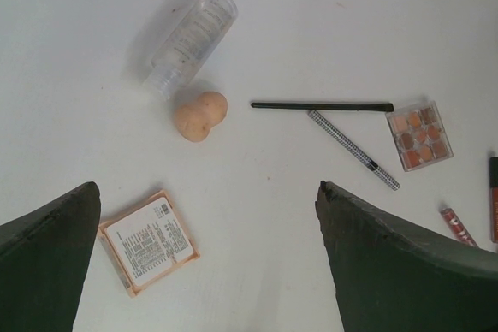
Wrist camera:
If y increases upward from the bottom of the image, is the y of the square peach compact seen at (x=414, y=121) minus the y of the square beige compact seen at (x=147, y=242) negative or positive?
Positive
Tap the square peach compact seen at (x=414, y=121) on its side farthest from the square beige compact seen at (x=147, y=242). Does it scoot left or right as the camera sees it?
Left
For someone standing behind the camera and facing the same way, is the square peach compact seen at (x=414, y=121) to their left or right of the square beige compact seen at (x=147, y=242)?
Right
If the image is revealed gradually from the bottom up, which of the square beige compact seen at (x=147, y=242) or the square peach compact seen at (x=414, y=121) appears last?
The square peach compact
